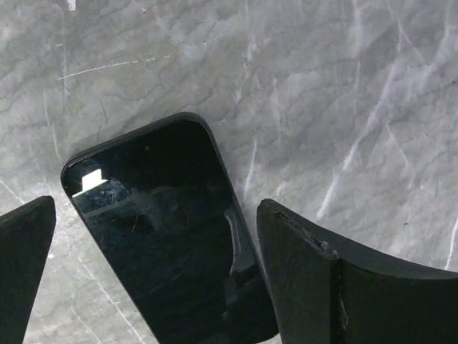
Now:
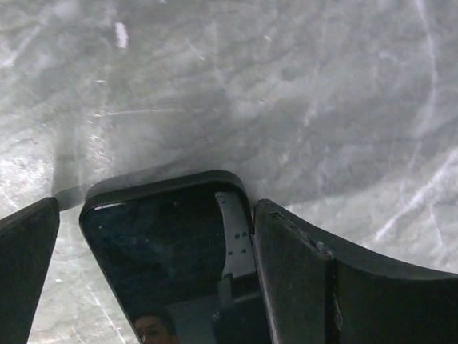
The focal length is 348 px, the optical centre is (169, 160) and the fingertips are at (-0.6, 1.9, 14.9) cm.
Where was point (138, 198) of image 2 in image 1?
[110, 148]
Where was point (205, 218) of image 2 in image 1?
[176, 158]
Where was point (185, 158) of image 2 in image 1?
[147, 108]
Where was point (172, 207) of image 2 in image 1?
[144, 153]
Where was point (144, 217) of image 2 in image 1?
[119, 166]
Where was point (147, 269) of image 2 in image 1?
[132, 223]
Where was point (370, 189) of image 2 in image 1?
[325, 115]
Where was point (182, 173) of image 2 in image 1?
[147, 122]
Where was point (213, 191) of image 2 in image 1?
[180, 130]
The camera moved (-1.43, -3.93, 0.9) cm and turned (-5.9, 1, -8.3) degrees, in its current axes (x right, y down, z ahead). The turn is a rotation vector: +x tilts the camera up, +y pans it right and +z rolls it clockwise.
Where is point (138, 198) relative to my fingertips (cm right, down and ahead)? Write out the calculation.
Match in image 1: (110, 148)
Lens distortion: small
Without the rotation = (110, 148) rotated by (5.9, -1, 8.3) degrees = (108, 103)
Parallax in y = 103 − 198 = -95 px
Pixels from centre = 103 − 160 = -57 px
Depth = (focal length × move down − pixels from centre × move ahead) ÷ parallax = (348 × (-3.93) − (-57) × 0.9) ÷ (-95) = (-1367.64 − (-51.3)) ÷ (-95) = -1316.34 ÷ (-95) = 13.9 cm
Right of the camera = (x − centre x) × depth ÷ focal length = (138 − 169) × 13.9 ÷ 348 = -1.2 cm
Down from the camera = (y − centre y) × depth ÷ focal length = (198 − 160) × 13.9 ÷ 348 = 1.5 cm
Offset = (right, down, depth) − fingertips = (-1.2, 1.5, 13.9) − (-0.6, 1.9, 14.9) = (-0.6, -0.4, -1.0) cm
Between the fingers? maybe
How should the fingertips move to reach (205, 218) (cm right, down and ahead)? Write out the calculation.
Match in image 1: (176, 158)
Lens distortion: small
Without the rotation = (176, 158) rotated by (5.9, -1, 8.3) degrees = (173, 123)
Parallax in y = 123 − 218 = -95 px
Pixels from centre = 123 − 160 = -37 px
Depth = (focal length × move down − pixels from centre × move ahead) ÷ parallax = (348 × (-3.93) − (-37) × 0.9) ÷ (-95) = (-1367.64 − (-33.3)) ÷ (-95) = -1334.34 ÷ (-95) = 14.0 cm
Right of the camera = (x − centre x) × depth ÷ focal length = (205 − 169) × 14.0 ÷ 348 = 1.4 cm
Down from the camera = (y − centre y) × depth ÷ focal length = (218 − 160) × 14.0 ÷ 348 = 2.3 cm
Offset = (right, down, depth) − fingertips = (1.4, 2.3, 14.0) − (-0.6, 1.9, 14.9) = (2.0, 0.4, -0.9) cm
Between the fingers? maybe
